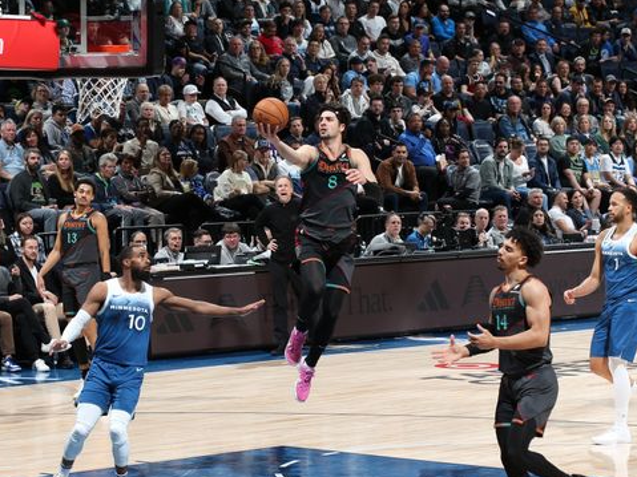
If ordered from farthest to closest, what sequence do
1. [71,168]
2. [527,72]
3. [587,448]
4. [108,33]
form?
[527,72] → [71,168] → [108,33] → [587,448]

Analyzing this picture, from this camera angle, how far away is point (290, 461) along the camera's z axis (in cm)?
1195

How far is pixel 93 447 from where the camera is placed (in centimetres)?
1288

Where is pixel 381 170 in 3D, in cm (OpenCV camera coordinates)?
(88, -96, 2263)

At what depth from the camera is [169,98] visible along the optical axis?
21.5m

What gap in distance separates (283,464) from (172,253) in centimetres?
749

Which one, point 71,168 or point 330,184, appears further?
point 71,168

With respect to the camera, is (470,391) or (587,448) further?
(470,391)

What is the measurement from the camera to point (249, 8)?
24.3m

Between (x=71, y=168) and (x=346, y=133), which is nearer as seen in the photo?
(x=71, y=168)

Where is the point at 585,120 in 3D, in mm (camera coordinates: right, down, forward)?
(4312, -1909, 25922)

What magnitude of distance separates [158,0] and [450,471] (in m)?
5.14

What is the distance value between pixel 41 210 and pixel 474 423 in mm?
7037

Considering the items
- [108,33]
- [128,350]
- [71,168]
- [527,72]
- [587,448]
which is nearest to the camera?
[128,350]

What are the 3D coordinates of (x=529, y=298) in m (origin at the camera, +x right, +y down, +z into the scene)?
(1.24, 0.35, 9.40)

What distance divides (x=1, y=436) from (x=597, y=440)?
486 cm

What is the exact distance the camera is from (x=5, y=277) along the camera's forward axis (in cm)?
1782

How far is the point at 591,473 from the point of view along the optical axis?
1141 cm

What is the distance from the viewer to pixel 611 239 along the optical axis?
42.3 feet

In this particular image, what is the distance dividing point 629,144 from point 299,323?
14560 millimetres

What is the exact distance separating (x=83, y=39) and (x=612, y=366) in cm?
580

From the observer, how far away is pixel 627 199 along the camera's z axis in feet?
41.6

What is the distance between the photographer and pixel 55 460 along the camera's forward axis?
39.6 feet
